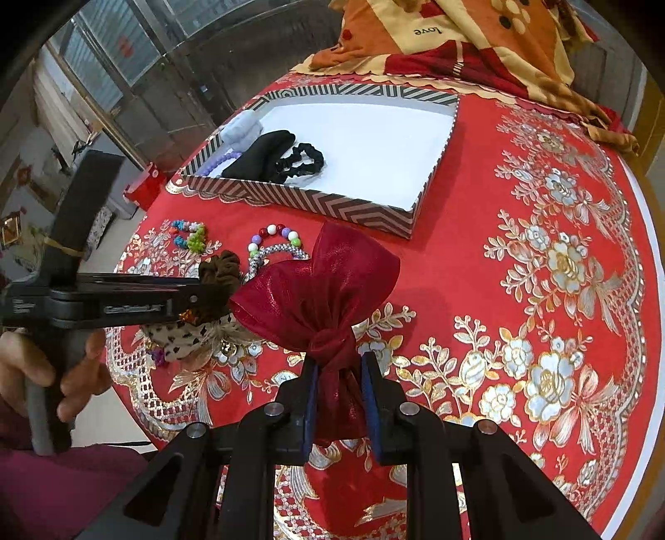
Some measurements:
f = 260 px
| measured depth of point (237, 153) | 314 mm |
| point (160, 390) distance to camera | 206 mm |
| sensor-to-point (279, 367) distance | 188 mm |
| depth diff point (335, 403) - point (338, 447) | -51 mm |
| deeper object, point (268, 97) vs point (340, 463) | Point (268, 97) |
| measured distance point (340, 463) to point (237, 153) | 393 mm |
